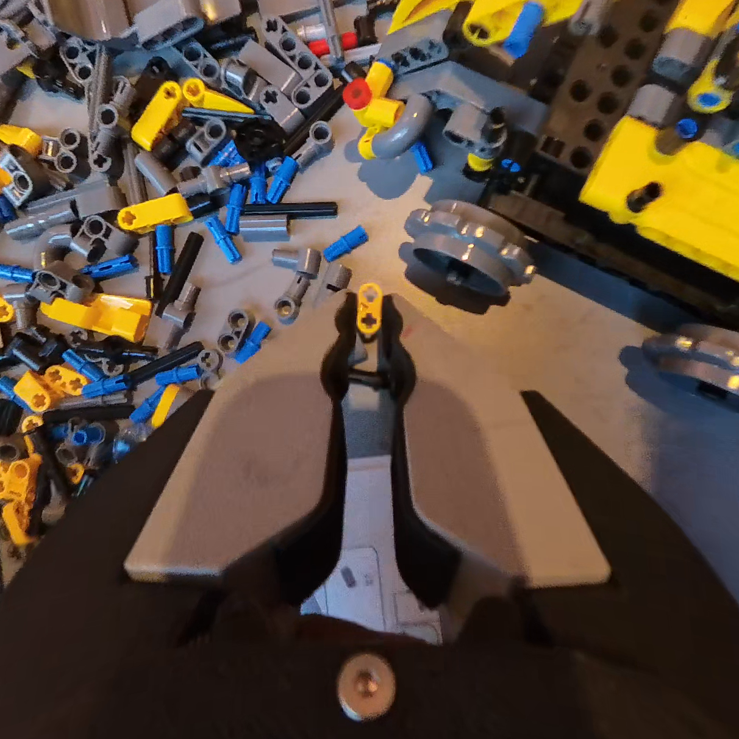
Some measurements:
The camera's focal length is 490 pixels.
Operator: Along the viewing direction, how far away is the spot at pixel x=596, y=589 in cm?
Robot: 6.4 centimetres
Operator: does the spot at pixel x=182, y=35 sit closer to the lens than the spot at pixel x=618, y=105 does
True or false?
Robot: False
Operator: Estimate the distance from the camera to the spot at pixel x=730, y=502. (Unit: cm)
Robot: 16.1 centimetres
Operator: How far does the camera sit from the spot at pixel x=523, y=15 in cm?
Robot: 9.3 centimetres
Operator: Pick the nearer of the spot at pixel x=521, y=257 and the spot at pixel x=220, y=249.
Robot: The spot at pixel x=521, y=257
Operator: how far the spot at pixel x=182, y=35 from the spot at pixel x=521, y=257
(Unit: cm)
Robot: 12.7 centimetres
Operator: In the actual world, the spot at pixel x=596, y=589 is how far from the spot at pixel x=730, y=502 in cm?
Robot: 13.2 centimetres
